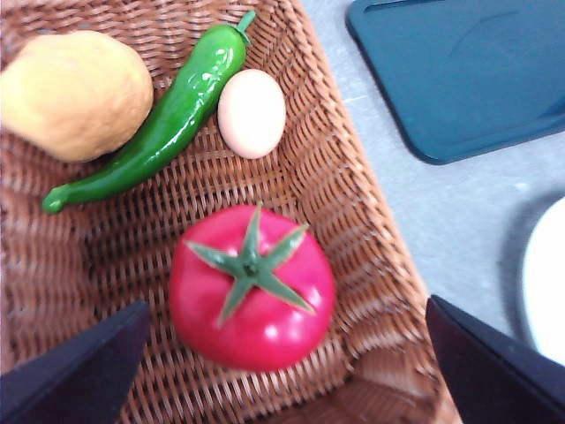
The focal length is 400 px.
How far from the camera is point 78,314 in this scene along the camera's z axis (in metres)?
0.214

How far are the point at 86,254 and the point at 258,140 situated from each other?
0.398 ft

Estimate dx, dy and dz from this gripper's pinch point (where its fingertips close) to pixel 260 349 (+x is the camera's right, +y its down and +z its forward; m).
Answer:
(-0.013, 0.029, 0.049)

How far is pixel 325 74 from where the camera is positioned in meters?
0.244

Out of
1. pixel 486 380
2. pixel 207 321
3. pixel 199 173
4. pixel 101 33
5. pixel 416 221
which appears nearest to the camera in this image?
pixel 486 380

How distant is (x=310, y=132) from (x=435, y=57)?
166 mm

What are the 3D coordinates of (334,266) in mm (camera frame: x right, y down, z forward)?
(27, 32, 240)

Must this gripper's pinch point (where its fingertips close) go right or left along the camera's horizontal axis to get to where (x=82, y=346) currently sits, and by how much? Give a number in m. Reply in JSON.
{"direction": "left", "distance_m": 0.049}

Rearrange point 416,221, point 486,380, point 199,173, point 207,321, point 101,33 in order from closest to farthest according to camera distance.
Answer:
point 486,380
point 207,321
point 101,33
point 199,173
point 416,221

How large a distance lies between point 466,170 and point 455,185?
1.8 centimetres

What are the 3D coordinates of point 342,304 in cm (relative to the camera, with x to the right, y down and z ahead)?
(3.2, 5.4, 23.6)

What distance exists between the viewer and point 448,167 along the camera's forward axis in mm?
308

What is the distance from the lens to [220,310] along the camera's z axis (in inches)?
6.68

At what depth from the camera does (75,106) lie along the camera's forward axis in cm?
19.8

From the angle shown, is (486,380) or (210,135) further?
(210,135)

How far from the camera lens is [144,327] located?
12.0cm

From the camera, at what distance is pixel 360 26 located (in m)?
0.340

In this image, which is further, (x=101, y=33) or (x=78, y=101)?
(x=101, y=33)

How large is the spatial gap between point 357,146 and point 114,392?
0.172m

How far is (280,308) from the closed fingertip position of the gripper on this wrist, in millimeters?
51

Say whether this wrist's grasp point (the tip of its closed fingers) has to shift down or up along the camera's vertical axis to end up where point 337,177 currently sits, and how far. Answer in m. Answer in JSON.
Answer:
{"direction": "up", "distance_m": 0.050}

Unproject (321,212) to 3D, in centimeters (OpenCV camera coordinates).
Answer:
(2.0, 0.0, 24.7)

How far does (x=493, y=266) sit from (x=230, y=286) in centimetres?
20.0

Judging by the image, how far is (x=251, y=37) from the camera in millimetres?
283

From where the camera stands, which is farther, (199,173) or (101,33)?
(199,173)

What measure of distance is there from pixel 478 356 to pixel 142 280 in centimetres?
19.3

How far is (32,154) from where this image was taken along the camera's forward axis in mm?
222
